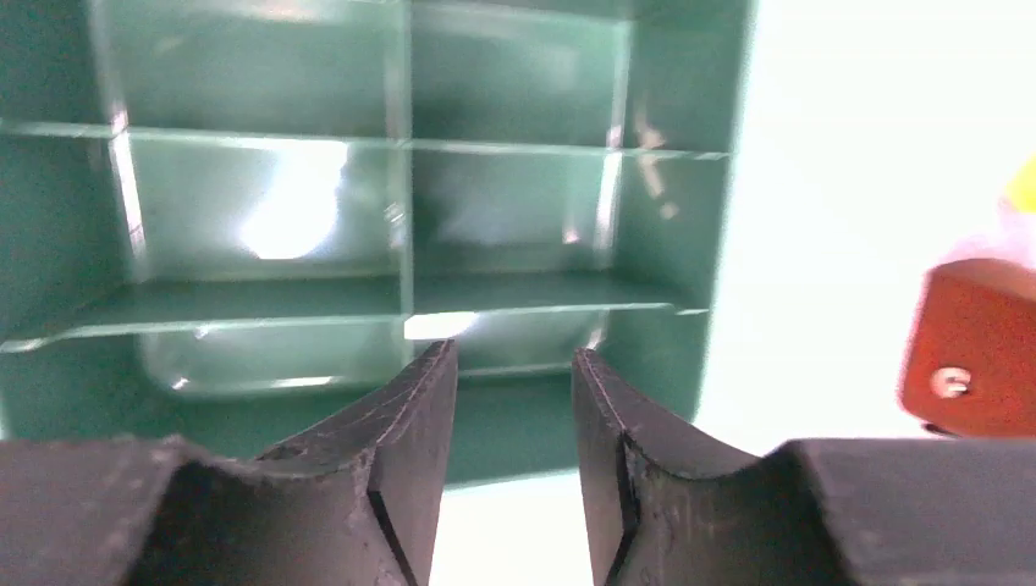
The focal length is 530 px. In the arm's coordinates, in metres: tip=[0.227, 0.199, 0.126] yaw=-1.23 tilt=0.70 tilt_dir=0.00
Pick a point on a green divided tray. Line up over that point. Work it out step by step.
Green divided tray: at (325, 182)
Going straight down, the gripper lands at: (468, 301)
Gap right in the image ≈ -0.054 m
Gap up in the image ≈ 0.045 m
Image right, in the arm's axes = (cos(yaw), sin(yaw)) = (cos(-1.23), sin(-1.23)) = (0.334, -0.942)
Image up, in the arm's axes = (-sin(yaw), cos(yaw)) = (0.942, 0.334)
Move = gap right * image right + gap up * image up = -0.054 * (0.334, -0.942) + 0.045 * (0.942, 0.334) = (0.024, 0.066) m
New position = tip + move = (0.227, 0.199) + (0.024, 0.066) = (0.251, 0.265) m
Length of the move = sqrt(0.024^2 + 0.066^2) = 0.070 m
Lined up before the move (within 0.02 m)? 0.070 >= 0.02, so no
